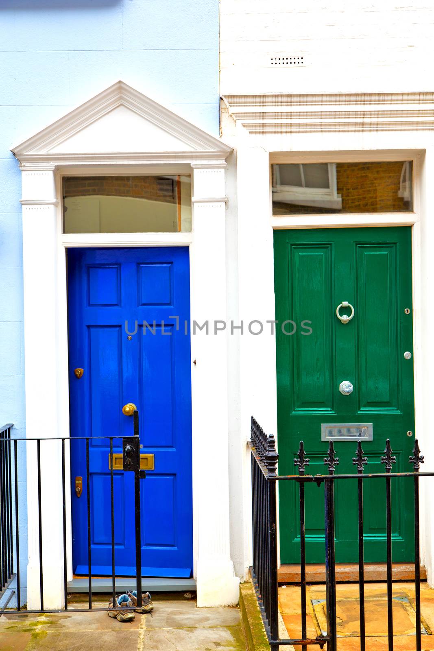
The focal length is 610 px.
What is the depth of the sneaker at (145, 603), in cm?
406.6
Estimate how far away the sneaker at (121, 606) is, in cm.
392.6
